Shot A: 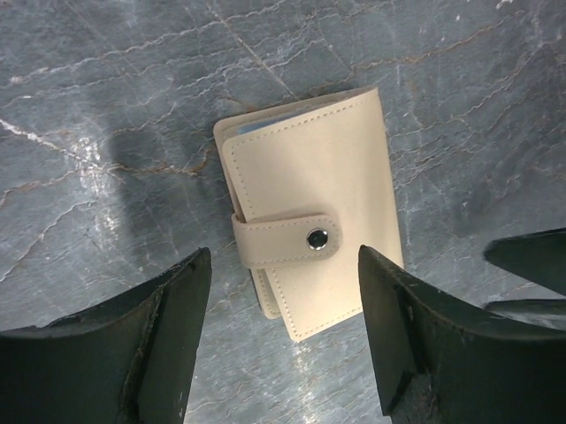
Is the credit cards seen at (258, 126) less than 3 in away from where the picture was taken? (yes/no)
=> No
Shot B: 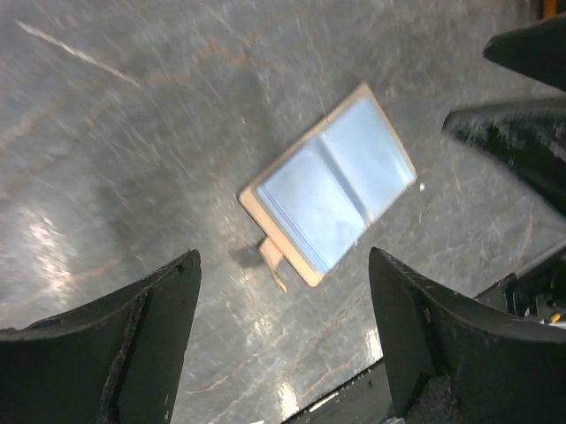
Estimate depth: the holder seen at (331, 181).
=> 11.5 in
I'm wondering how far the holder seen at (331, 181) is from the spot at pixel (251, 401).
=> 7.6 in
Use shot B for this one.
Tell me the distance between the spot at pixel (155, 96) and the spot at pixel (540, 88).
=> 18.5 in
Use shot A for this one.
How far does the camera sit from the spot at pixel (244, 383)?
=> 7.6 in
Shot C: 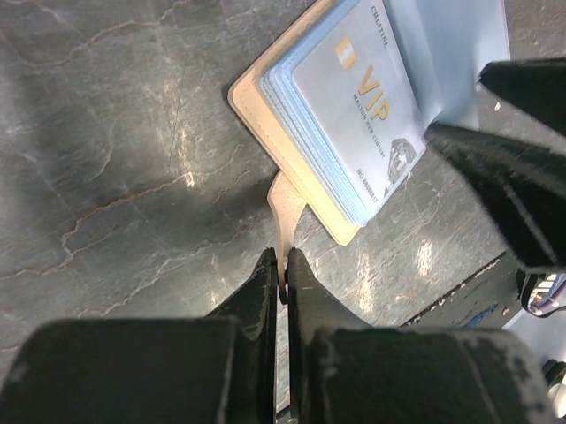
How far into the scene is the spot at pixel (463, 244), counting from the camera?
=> 11.1 in
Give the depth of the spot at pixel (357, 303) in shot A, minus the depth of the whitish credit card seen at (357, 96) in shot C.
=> 1.0 in
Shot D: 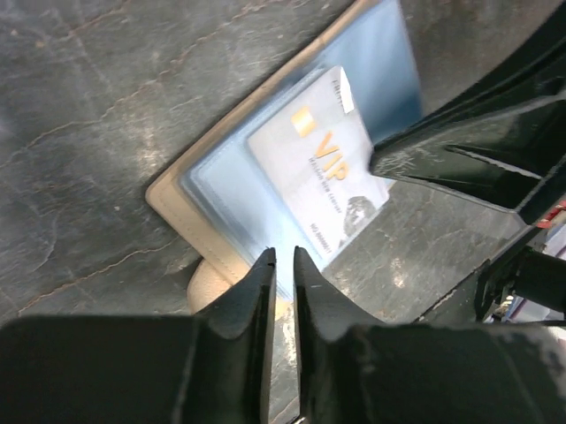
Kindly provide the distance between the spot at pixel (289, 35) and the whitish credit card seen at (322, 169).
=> 2.4 in
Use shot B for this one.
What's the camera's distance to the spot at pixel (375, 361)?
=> 13.4 in
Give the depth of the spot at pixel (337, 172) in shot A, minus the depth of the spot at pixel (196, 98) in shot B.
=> -3.7 in
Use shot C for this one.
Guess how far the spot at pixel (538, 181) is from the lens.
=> 4.8 in
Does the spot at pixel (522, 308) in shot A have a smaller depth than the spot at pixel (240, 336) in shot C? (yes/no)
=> No
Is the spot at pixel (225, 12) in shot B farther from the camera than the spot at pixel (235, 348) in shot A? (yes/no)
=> Yes
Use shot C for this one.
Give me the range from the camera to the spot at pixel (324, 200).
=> 6.6 in
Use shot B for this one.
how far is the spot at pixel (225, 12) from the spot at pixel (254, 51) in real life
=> 1.3 in
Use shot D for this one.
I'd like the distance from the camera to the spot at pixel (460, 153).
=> 6.6 in
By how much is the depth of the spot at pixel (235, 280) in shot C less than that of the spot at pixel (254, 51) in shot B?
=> 4.2 in
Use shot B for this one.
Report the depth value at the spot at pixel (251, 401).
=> 11.1 in
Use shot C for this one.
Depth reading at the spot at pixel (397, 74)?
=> 6.4 in
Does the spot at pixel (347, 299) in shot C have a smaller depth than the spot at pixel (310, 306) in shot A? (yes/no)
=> No
